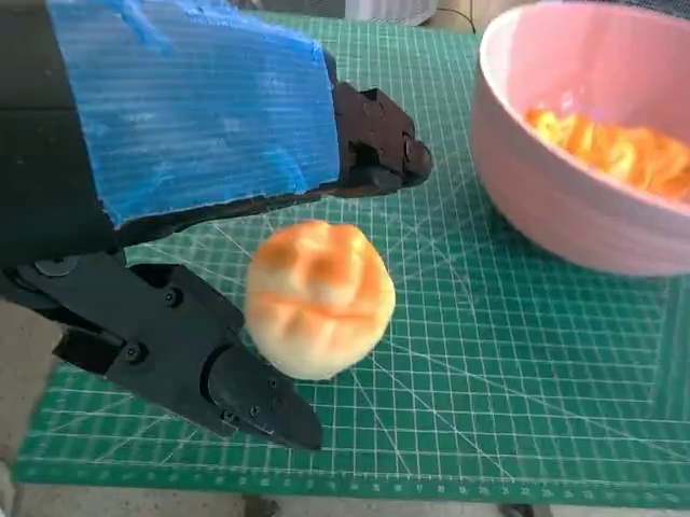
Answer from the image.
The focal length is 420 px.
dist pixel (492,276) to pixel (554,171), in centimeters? 8.3cm
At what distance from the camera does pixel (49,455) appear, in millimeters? 176mm
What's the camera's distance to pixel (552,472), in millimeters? 190mm
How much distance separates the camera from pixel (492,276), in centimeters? 25.1cm
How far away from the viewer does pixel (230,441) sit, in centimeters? 18.6cm
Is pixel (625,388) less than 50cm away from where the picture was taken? Yep
